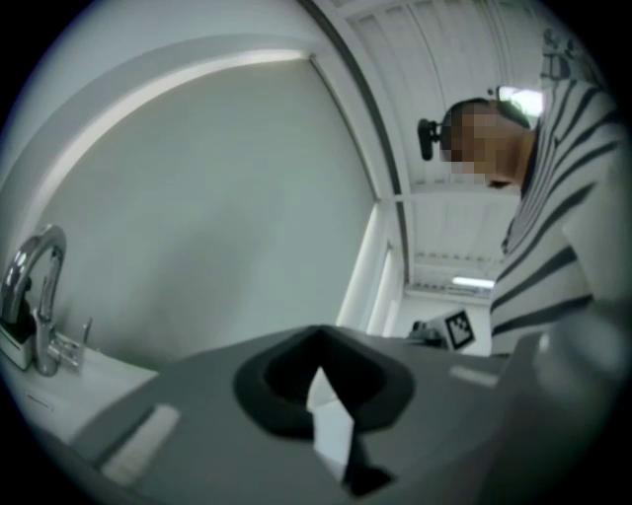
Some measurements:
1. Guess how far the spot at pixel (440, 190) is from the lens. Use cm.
Around 136.0 cm.
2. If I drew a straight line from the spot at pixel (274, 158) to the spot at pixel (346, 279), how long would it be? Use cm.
Around 91.1 cm.
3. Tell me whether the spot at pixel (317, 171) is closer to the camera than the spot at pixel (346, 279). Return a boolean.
True
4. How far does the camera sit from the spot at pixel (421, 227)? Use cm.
Around 207.9 cm.
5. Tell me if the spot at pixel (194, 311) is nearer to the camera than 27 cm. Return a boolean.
False
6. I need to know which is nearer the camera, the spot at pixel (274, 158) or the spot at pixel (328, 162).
The spot at pixel (274, 158).
